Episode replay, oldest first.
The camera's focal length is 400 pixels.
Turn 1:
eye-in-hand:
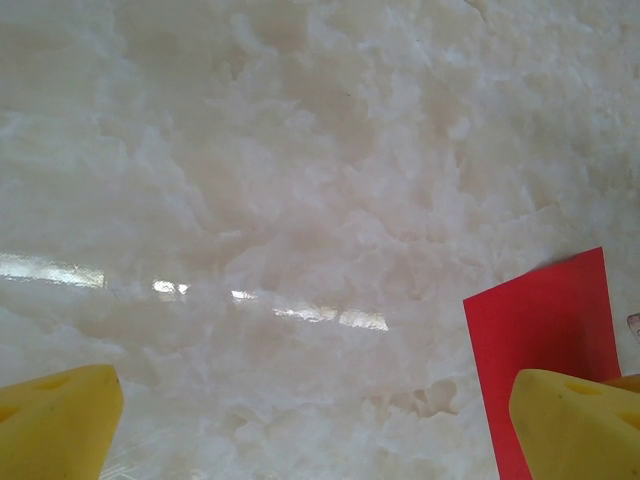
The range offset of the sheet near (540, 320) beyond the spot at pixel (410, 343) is 57 millimetres.
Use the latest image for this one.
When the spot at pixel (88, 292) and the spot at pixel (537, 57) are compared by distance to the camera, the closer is the spot at pixel (88, 292).
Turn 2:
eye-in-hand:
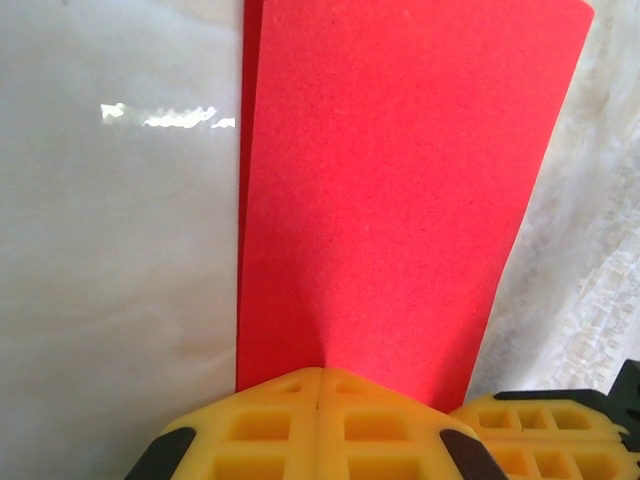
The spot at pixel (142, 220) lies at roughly 46 millimetres from the camera.
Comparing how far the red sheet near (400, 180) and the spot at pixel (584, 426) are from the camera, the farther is the spot at pixel (584, 426).
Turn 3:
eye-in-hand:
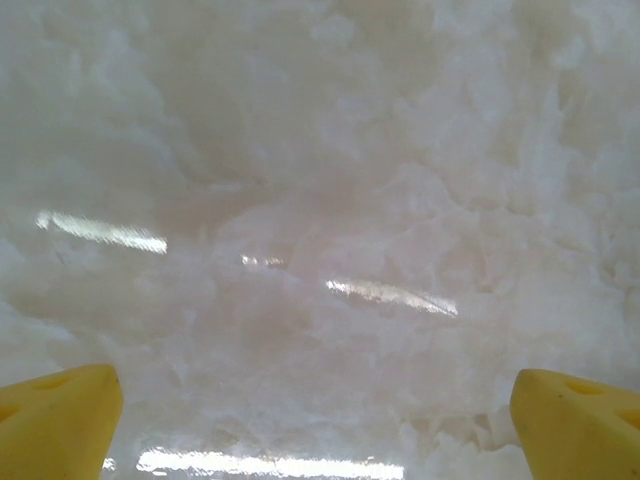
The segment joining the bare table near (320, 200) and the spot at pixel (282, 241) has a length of 25 millimetres.
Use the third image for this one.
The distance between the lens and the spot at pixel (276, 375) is 177 millimetres.
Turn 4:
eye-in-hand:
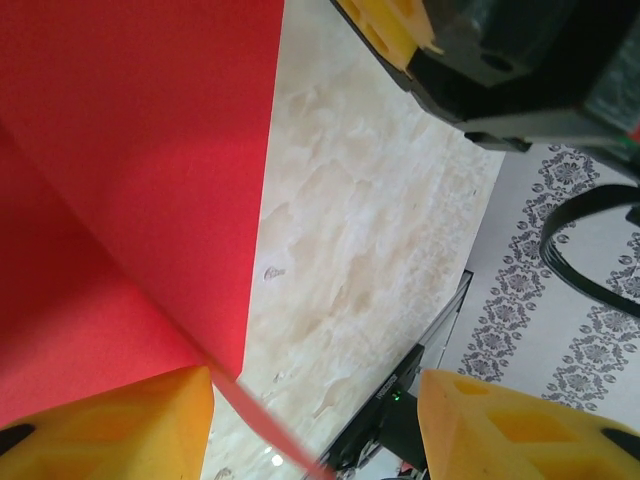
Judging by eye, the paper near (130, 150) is 94 millimetres from the camera.
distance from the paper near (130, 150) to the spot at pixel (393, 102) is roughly 137 millimetres
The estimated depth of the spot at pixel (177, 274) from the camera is 121 millimetres.
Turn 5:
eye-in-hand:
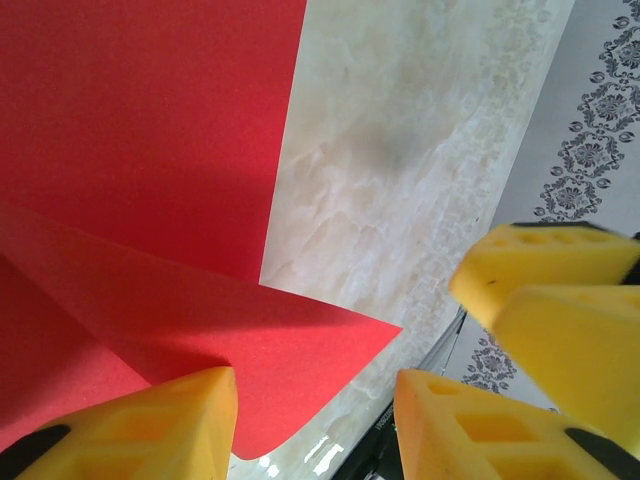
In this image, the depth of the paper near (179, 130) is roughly 87 millimetres.
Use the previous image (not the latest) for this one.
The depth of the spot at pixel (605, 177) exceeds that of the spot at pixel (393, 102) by 321 millimetres.
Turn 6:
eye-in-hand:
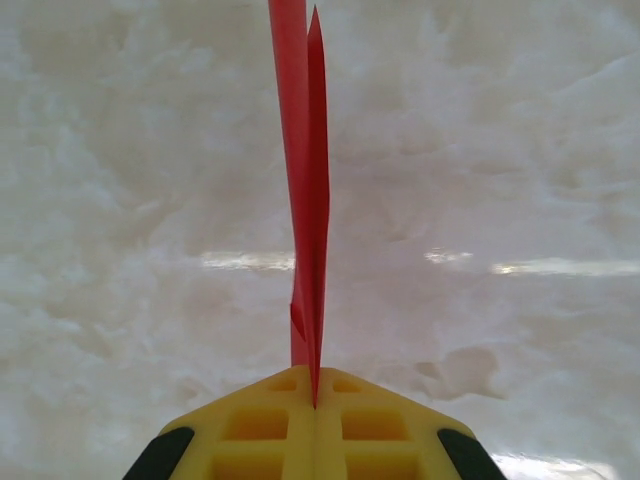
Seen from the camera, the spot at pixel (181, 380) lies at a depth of 225 millimetres.
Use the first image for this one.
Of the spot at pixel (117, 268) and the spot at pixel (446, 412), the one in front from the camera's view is the spot at pixel (117, 268).
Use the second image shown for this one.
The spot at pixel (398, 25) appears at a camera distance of 61 millimetres.
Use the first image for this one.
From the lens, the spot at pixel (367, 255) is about 268 millimetres away.
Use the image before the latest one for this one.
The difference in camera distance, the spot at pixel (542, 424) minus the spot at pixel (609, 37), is -382 millimetres.
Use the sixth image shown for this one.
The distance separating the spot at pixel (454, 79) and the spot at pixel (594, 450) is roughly 198 millimetres.
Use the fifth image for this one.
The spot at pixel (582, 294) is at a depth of 77 millimetres.
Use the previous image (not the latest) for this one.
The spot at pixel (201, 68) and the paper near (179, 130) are 14 millimetres apart.
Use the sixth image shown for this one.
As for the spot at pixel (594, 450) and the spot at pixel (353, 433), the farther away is the spot at pixel (594, 450).
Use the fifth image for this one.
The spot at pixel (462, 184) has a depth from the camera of 312 millimetres.
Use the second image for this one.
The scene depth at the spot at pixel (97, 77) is 41 millimetres.
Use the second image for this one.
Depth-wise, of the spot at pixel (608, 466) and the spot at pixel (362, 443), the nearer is the spot at pixel (362, 443).
